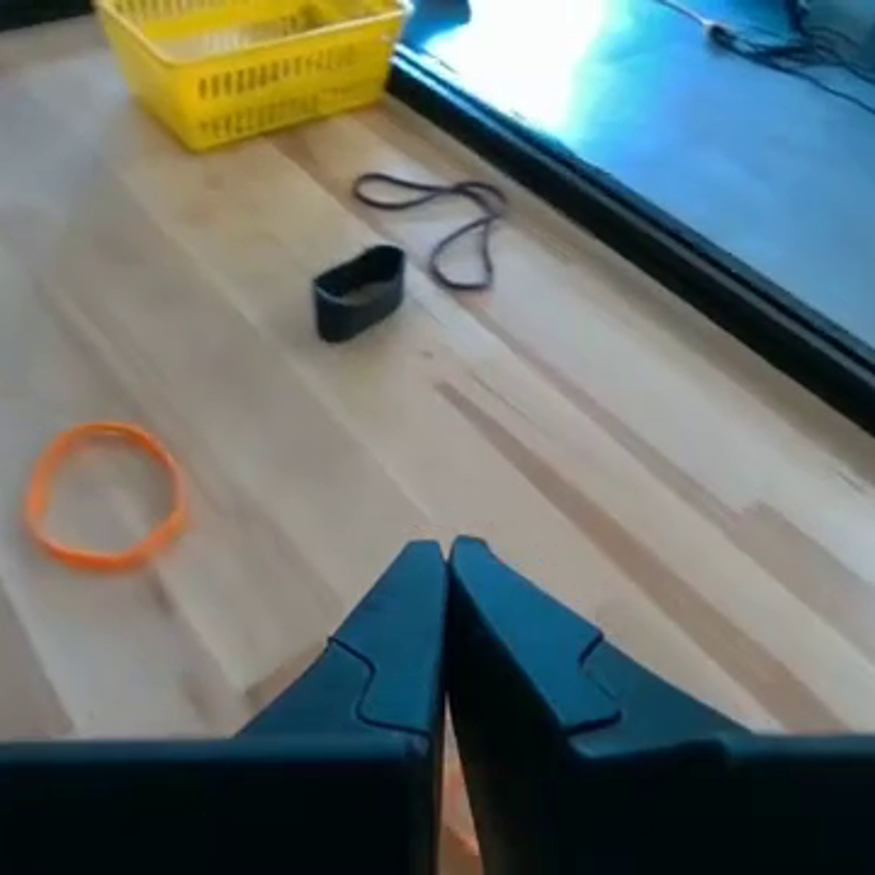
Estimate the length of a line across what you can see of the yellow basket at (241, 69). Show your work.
Actual span ≈ 14.8 cm
Opposite edges: (125, 75), (385, 75)
Apparent span = 385 − 125 = 260 px
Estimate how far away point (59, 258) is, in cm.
36.7
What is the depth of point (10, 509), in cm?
27.7
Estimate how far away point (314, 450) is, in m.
0.305
